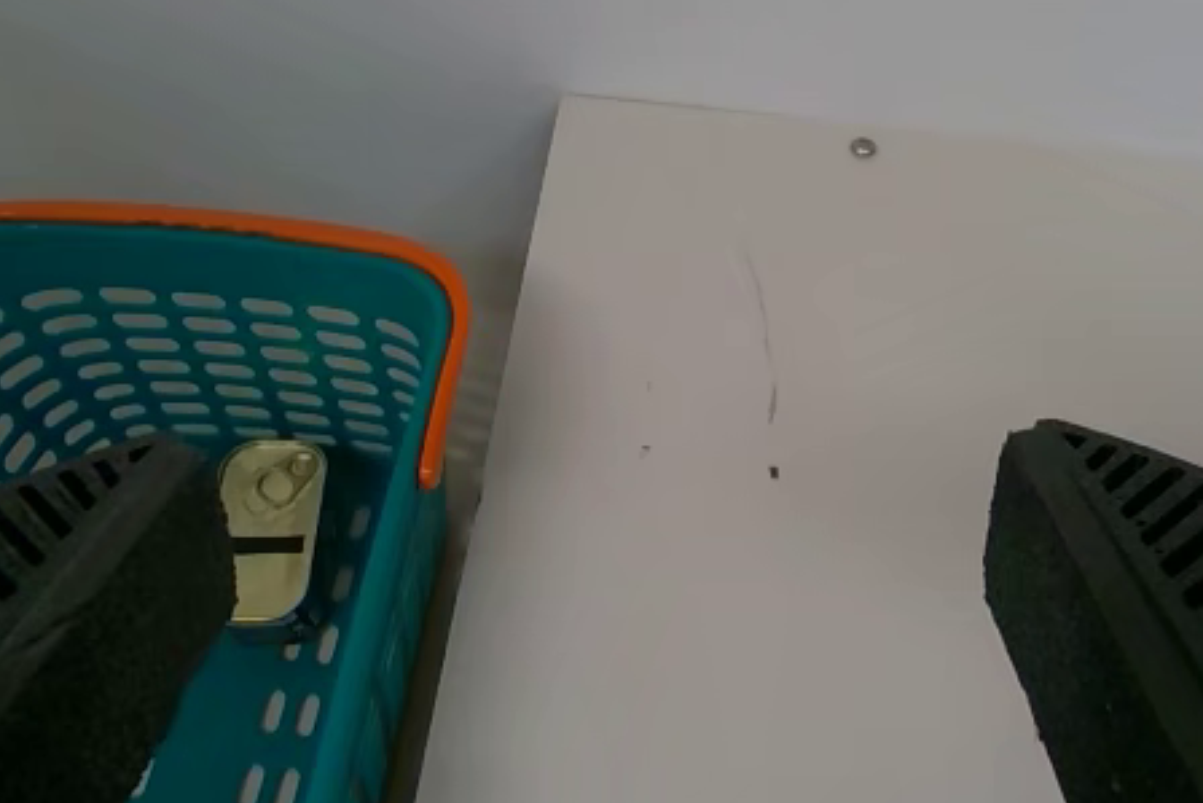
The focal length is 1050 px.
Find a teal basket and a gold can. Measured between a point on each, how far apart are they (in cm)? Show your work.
Teal basket: pixel (401, 516), depth: about 37.7 cm
Gold can: pixel (272, 527), depth: about 53.8 cm
Gap in the image plane: about 11.4 cm
Depth gap = 53.8 - 37.7 = 16.1 cm
Distance = sqrt(gap in the image plane^2 + depth gap^2) = sqrt(11.4^2 + 16.1^2) = 19.7 cm
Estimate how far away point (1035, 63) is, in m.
0.550
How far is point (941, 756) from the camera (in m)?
0.410
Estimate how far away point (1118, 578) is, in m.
0.087
